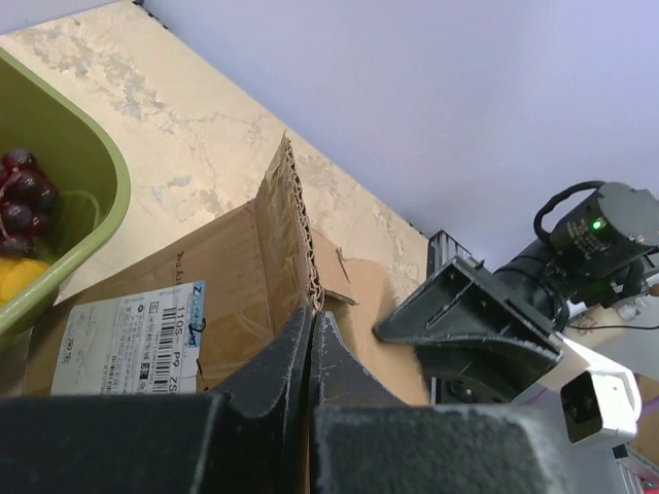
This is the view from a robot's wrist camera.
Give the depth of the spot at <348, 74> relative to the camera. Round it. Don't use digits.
Seventy-three centimetres.
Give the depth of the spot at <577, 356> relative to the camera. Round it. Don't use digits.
Twenty-eight centimetres.
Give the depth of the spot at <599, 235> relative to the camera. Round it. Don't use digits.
Twenty-nine centimetres.
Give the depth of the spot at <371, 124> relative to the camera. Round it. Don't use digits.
Seventy-seven centimetres.
